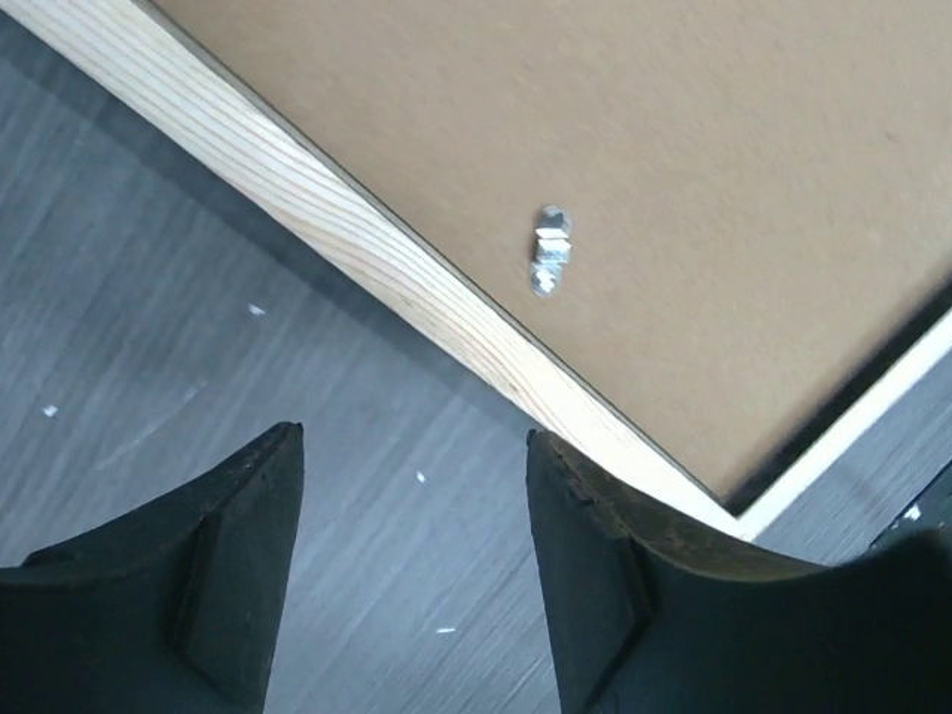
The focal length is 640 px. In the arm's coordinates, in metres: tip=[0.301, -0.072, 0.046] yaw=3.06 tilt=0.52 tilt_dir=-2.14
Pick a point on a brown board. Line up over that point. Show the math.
Brown board: at (763, 142)
Going straight down, the gripper lands at: (383, 379)
Offset right in the picture ≈ 0.102 m
Offset up in the picture ≈ 0.063 m
Picture right, in the arm's axes = (cos(yaw), sin(yaw)) = (cos(3.06), sin(3.06)) = (-0.997, 0.082)
Picture up, in the arm's axes = (-sin(yaw), cos(yaw)) = (-0.082, -0.997)
Move = offset right × picture right + offset up × picture up = 0.102 × (-0.997, 0.082) + 0.063 × (-0.082, -0.997) = (-0.107, -0.054) m
Goal = tip + move = (0.301, -0.072) + (-0.107, -0.054) = (0.194, -0.126) m
Distance to move = √((-0.107)² + (-0.054)²) = 0.120 m
Lined up already (within 0.02 m)? 0.120 ≥ 0.02, so no
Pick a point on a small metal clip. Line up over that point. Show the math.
Small metal clip: at (552, 246)
Going straight down, the gripper lands at: (383, 379)
Offset right in the picture ≈ 0.042 m
Offset up in the picture ≈ 0.039 m
Picture right, in the arm's axes = (cos(yaw), sin(yaw)) = (cos(3.06), sin(3.06)) = (-0.997, 0.082)
Picture up, in the arm's axes = (-sin(yaw), cos(yaw)) = (-0.082, -0.997)
Move = offset right × picture right + offset up × picture up = 0.042 × (-0.997, 0.082) + 0.039 × (-0.082, -0.997) = (-0.045, -0.035) m
Goal = tip + move = (0.301, -0.072) + (-0.045, -0.035) = (0.256, -0.107) m
Distance to move = √((-0.045)² + (-0.035)²) = 0.057 m
Lined up already (within 0.02 m)? 0.057 ≥ 0.02, so no
